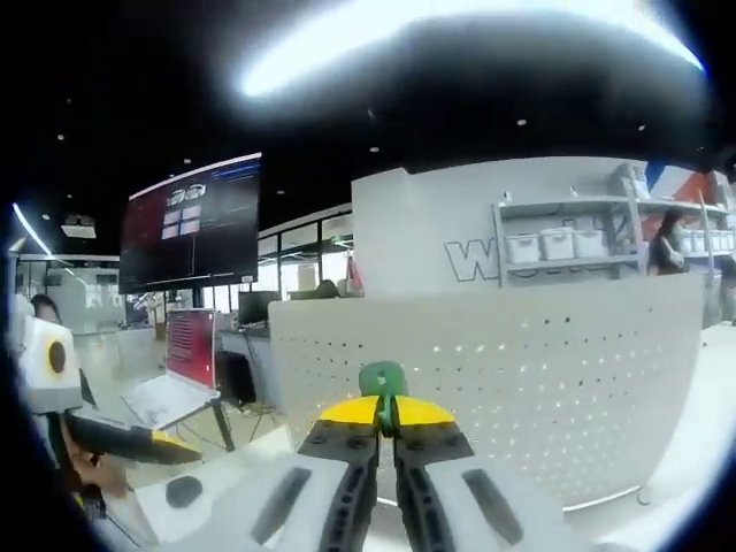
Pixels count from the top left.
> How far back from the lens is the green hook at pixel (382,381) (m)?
0.120 m
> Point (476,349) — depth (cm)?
25.3 cm
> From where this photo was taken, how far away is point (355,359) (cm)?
32.1 cm
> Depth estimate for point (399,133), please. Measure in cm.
220.3 cm
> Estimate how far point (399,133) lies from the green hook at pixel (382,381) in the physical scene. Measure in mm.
2636 mm
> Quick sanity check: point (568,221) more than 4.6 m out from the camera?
no
